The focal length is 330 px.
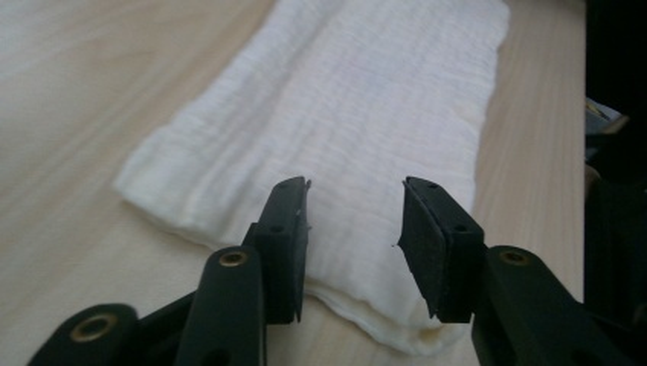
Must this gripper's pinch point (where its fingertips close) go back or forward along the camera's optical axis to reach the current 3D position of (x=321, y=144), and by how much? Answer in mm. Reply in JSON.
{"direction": "forward", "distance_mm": 48}

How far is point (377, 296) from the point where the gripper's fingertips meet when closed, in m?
0.044

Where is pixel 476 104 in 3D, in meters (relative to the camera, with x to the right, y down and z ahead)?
(0.097, -0.050, 0.208)

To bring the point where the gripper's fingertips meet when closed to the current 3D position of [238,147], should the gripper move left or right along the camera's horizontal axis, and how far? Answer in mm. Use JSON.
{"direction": "left", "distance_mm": 46}

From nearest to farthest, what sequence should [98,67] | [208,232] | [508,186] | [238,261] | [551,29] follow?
[238,261]
[208,232]
[98,67]
[508,186]
[551,29]

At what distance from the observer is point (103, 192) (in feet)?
0.406

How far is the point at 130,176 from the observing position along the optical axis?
0.121m

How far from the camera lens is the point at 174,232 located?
4.75 inches

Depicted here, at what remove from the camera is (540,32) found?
278 mm

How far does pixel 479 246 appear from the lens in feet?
0.238

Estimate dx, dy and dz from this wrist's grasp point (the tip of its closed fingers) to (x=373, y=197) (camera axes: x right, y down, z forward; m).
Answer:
(0.013, -0.001, 0.041)

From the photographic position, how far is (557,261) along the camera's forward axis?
0.166 meters

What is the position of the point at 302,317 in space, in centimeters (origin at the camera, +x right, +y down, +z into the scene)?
(-0.8, 5.0, 12.2)

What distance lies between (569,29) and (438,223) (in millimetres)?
326

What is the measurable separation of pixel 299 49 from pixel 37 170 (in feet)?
0.425

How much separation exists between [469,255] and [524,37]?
269 millimetres

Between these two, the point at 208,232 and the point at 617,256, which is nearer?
the point at 208,232

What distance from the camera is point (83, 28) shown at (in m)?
0.157

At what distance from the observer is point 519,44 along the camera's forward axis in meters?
0.259

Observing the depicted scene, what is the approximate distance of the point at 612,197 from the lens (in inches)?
10.55

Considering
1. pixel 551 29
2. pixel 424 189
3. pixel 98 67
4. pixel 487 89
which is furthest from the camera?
pixel 551 29

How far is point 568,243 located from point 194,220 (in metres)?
0.184

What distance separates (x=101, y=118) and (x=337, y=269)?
0.117 meters

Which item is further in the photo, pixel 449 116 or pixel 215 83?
pixel 449 116

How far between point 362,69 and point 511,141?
10.1cm

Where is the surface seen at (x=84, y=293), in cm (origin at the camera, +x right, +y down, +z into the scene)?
(-7.8, 3.6, 10.7)
